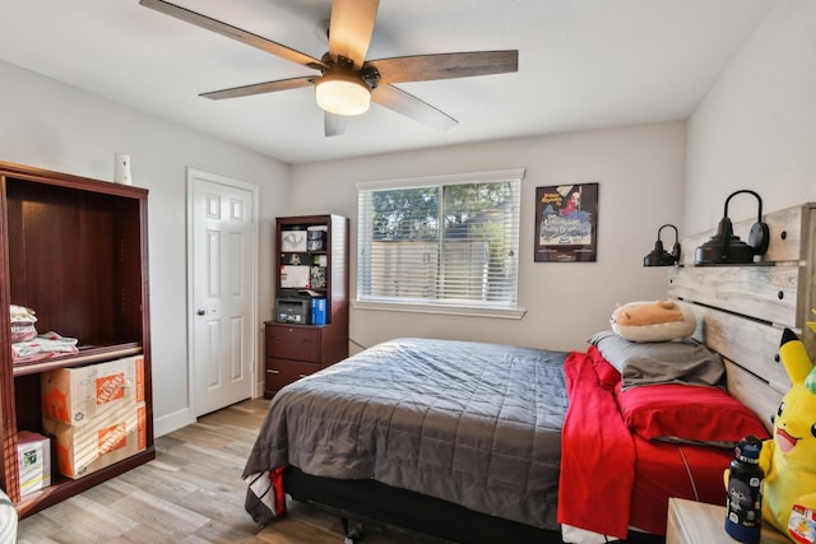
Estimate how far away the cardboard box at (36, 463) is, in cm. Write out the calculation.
Endpoints: (24, 430), (24, 497)
Actual size ≈ 36.8 cm
Size in the image = 497 - 430 = 67 px
Focal length ≈ 360 px
Distance from the camera = focal length · actual size / size in the image = 360 · 36.8 / 67 = 197.7 cm
